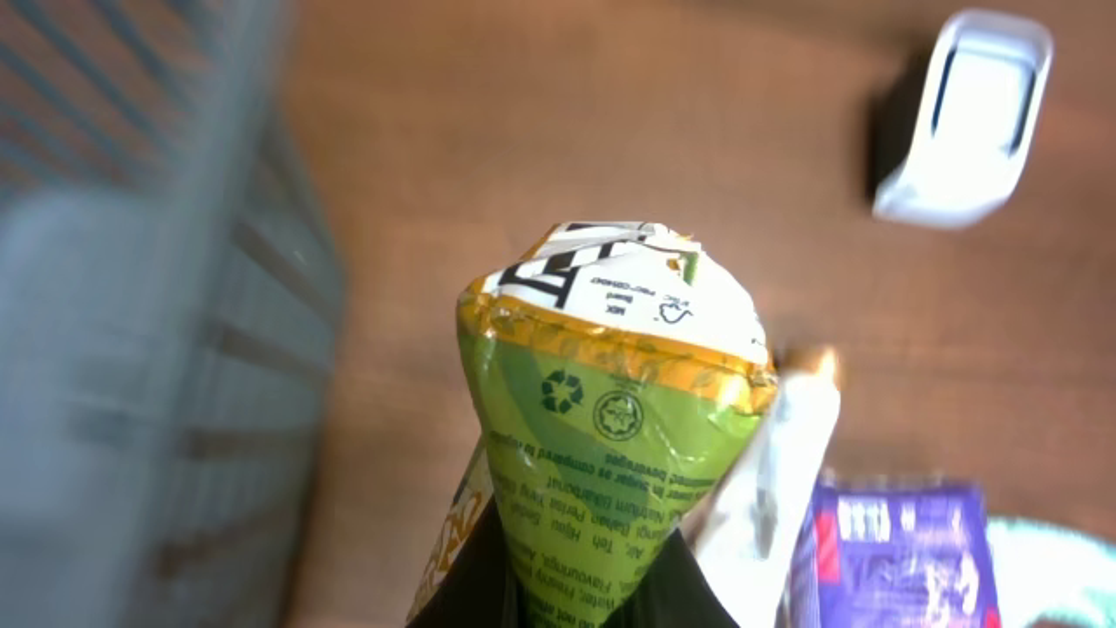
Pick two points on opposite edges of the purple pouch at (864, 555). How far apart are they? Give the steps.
Real size ≈ 12.6 cm
Opposite edges: (796, 555), (989, 555)
Apparent size = 989 - 796 = 193 px
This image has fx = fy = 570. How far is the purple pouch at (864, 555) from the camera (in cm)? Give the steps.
Depth = focal length · real size / apparent size = 570 · 12.6 / 193 = 37.2 cm
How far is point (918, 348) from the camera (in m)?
0.451
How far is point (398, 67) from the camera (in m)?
0.459
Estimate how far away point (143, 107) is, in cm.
42.8
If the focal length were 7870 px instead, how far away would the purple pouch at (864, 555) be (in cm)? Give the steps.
Depth = focal length · real size / apparent size = 7870 · 12.6 / 193 = 513.8 cm
